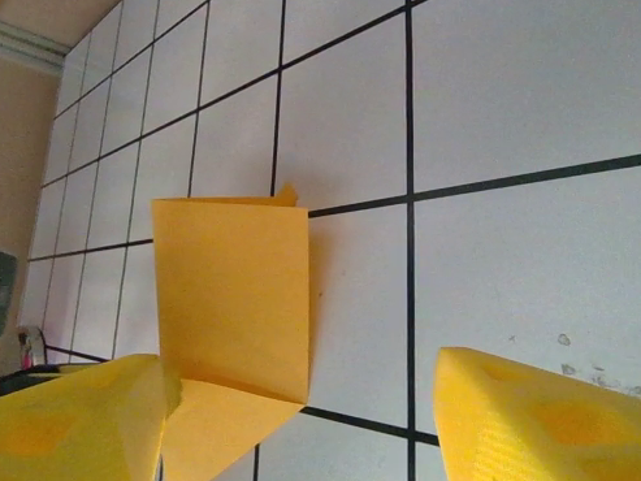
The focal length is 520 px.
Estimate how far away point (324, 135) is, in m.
0.29
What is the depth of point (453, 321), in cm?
20.6
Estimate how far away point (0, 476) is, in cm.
5.7
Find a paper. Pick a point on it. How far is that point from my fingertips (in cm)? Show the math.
Where the fingertips would meet: at (295, 378), depth ~ 9.3 cm
Paper: at (230, 255), depth ~ 26.5 cm
Forward = object depth - fingertip depth = 26.5 - 9.3 = 17.2 cm
Right of the fingertips ~ -3.0 cm
Down from the fingertips ~ 0.0 cm
Distance = sqrt(forward**2 + right**2 + down**2) = sqrt(17.2**2 + (-3.0)**2 + 0.0**2) = 17.5 cm
